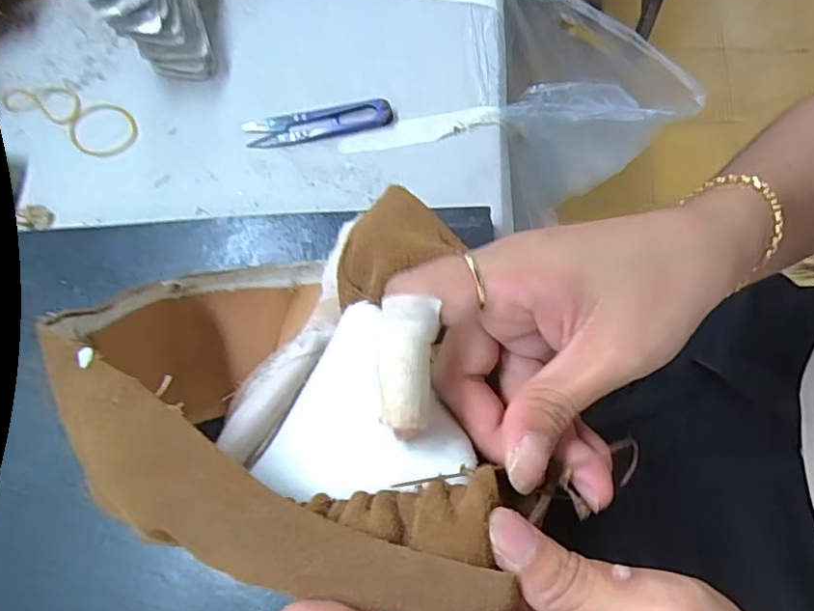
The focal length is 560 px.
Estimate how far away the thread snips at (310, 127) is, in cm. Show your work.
Opposite edges: (247, 141), (394, 114)
Actual size ≈ 10.5 cm
Size in the image = √((394 − 247)² + (141 − 114)²) = 149 px
Distance = focal length × actual size / size in the image = 560 × 10.5 / 149 = 39.5 cm
